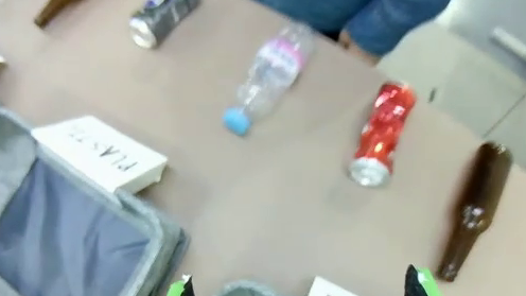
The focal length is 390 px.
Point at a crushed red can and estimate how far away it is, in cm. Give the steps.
Location: (377, 135)
Edge pixels: (362, 127), (398, 140)
Size in pixels = √((398 − 362)² + (140 − 127)²) = 38 px
Real size ≈ 4.7 cm
Distance from the camera = focal length × real size / size in pixels = 390 × 4.7 / 38 = 48.2 cm
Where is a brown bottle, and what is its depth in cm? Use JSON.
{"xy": [471, 207], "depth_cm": 43.6}
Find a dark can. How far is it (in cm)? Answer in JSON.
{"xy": [164, 12], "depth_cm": 47.2}
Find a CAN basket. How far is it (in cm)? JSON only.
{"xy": [239, 293], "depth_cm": 35.7}
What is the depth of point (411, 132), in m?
0.502
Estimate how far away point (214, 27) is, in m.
0.518
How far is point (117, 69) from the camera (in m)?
0.488
